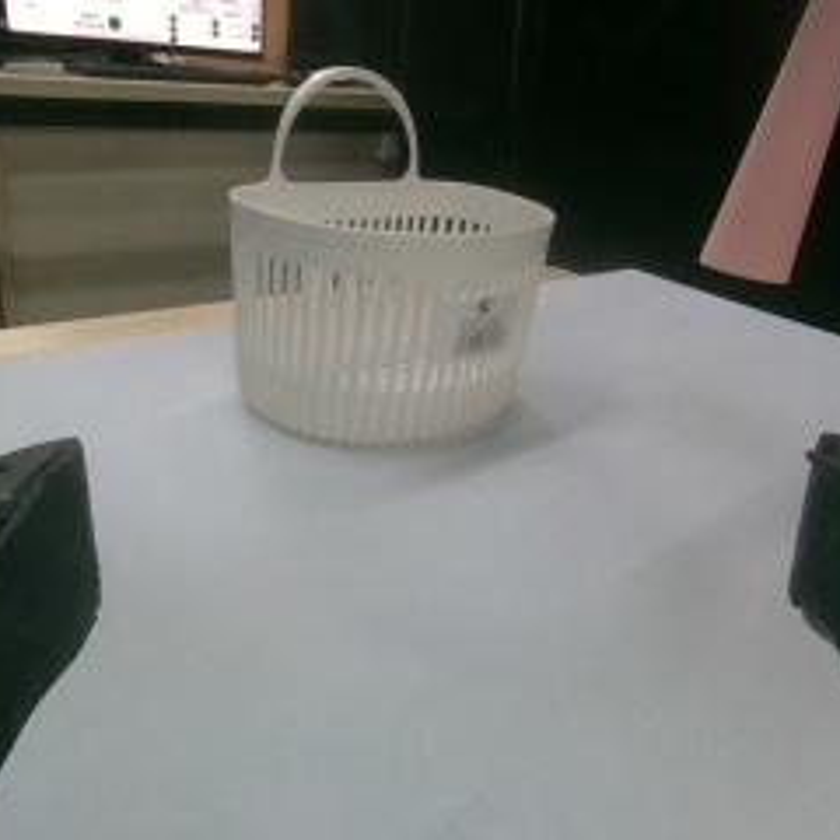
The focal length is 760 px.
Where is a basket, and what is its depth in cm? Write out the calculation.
Pixel: (390, 316)
Edge pixels: (231, 230), (535, 296)
Size in pixels = √((535 − 231)² + (296 − 230)²) = 311 px
Real size ≈ 14.1 cm
Depth = focal length × real size / size in pixels = 760 × 14.1 / 311 = 34.5 cm
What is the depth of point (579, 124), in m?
1.322
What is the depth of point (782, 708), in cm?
22.6
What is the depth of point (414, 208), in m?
0.418
